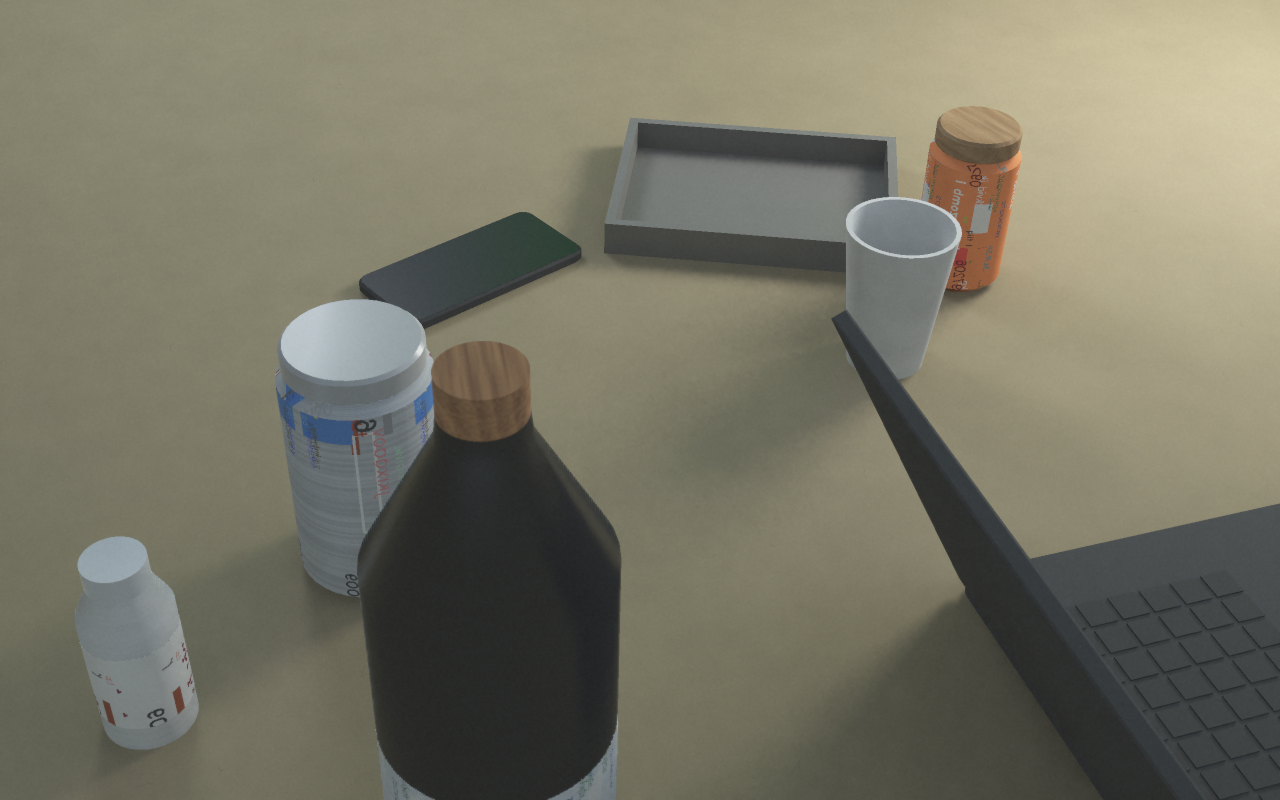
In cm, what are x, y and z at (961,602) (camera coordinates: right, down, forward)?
(17.2, 10.8, 83.8)

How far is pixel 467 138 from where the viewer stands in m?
1.226

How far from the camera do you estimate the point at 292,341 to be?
2.507ft

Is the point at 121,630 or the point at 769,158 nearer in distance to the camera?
the point at 121,630

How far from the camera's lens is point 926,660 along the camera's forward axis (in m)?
0.805

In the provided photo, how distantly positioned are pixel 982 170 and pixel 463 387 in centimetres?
62.3

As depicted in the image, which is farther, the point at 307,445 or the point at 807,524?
the point at 807,524

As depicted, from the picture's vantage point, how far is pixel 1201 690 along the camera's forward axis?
2.546 ft

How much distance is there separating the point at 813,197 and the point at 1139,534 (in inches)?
15.66

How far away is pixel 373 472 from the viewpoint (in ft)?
2.530

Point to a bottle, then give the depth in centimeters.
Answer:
(133, 646), 70.6 centimeters

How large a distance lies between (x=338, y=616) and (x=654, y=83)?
0.640 meters

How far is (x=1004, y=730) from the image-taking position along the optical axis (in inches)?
30.31

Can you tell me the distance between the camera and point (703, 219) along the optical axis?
1133 millimetres

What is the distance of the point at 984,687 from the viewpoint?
0.791 metres

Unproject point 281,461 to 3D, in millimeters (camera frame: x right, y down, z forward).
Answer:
(-210, 36, 916)

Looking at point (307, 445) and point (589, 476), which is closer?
point (307, 445)

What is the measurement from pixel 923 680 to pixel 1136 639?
11.3cm
